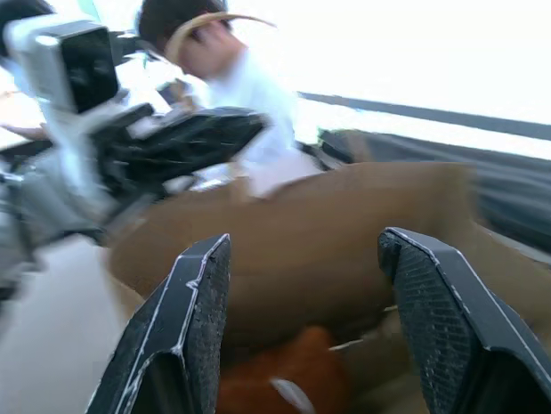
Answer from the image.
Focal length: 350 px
<question>Can you tell how far the spot at x=259, y=67 is from the camera? (in mm) Return JSON.</question>
<answer>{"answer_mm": 864}</answer>
<question>Check if the spot at x=216, y=72 is closer to camera than the spot at x=216, y=131. Return JSON.</question>
<answer>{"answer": false}</answer>
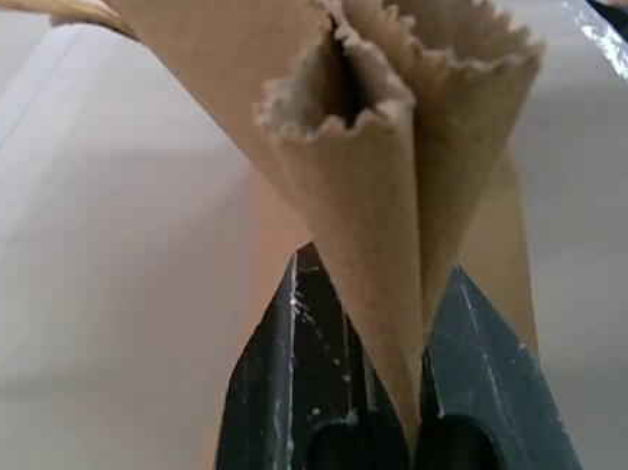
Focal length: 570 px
<question>Can you tell how far the spot at x=488, y=329 is from the camera? (in mm) Return JSON.</question>
<answer>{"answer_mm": 69}</answer>
<question>Check if the spot at x=449, y=391 is closer to camera than the spot at x=566, y=5. Return JSON.</question>
<answer>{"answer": true}</answer>
